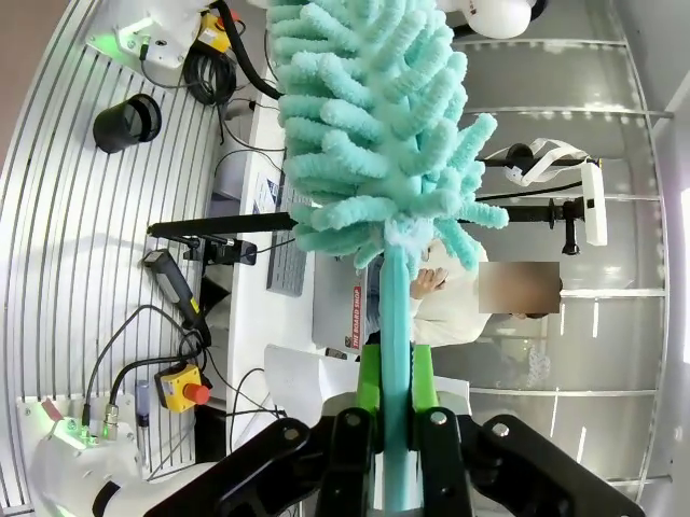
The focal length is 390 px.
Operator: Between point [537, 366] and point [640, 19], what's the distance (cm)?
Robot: About 267.7 centimeters.
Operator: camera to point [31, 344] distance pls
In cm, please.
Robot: About 44.6 centimeters.
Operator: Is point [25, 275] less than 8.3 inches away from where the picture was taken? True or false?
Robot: False.
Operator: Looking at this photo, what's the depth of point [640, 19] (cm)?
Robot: About 186.7 centimeters.
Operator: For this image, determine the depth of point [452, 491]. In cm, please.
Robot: About 7.8 centimeters.
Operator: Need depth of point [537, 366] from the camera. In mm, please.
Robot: About 2220 millimeters.
